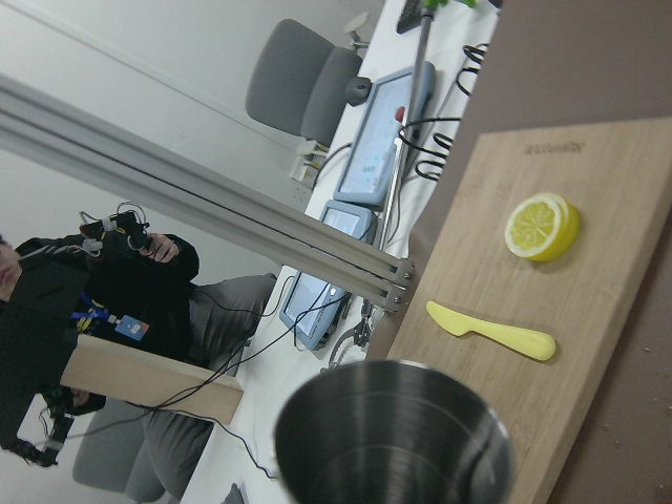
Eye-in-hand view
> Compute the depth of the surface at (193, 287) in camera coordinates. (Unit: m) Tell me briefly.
Estimated at 1.593 m.
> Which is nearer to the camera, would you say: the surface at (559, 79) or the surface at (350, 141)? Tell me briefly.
The surface at (559, 79), I think.
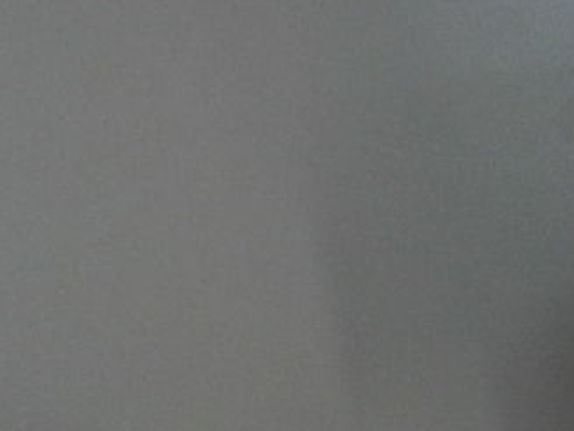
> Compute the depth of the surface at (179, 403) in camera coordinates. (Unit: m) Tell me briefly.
Estimated at 0.268 m.
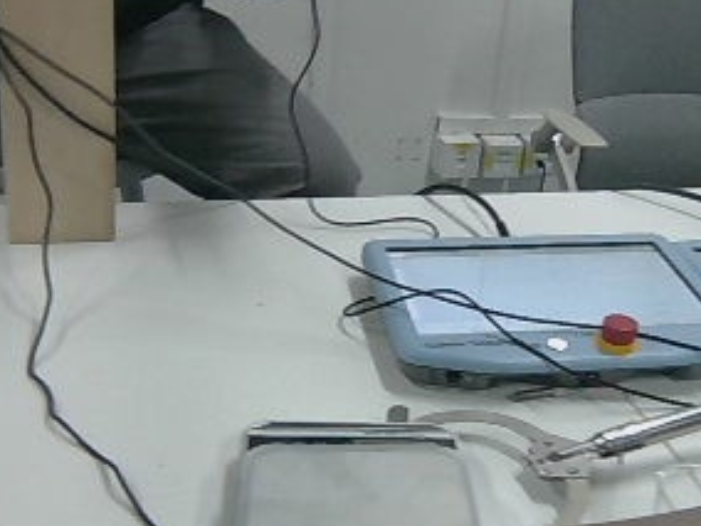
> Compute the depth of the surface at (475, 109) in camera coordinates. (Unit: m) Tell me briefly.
Estimated at 2.588 m.
